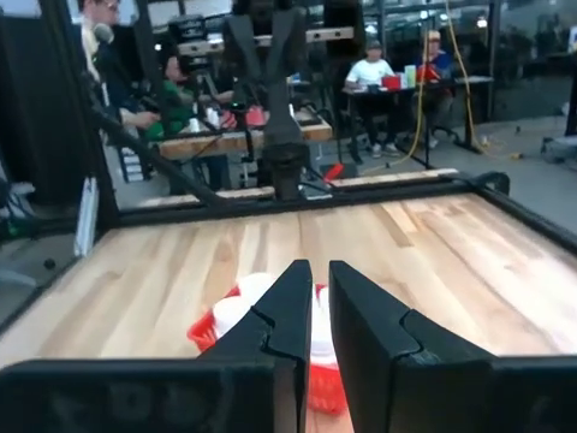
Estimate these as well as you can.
Is pixel (x=349, y=100) farther from the camera than the basket at (x=208, y=331), or is it the other way around?
Answer:
pixel (x=349, y=100)
Hey, which is nearer the camera, pixel (x=241, y=205) or pixel (x=12, y=37)?
Answer:
pixel (x=241, y=205)
How far does pixel (x=494, y=40) lie from the point of view of this shot? In m, please.
Answer:
4.64 m
distance the basket at (x=208, y=331) and pixel (x=241, y=205)
In m, please.
Answer:
0.45 m
